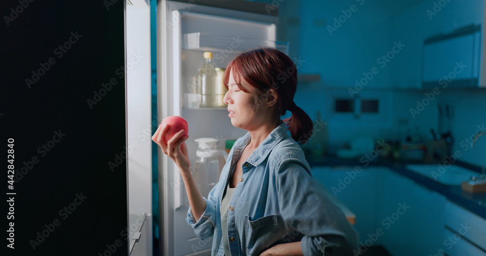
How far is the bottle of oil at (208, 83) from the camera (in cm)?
118.8
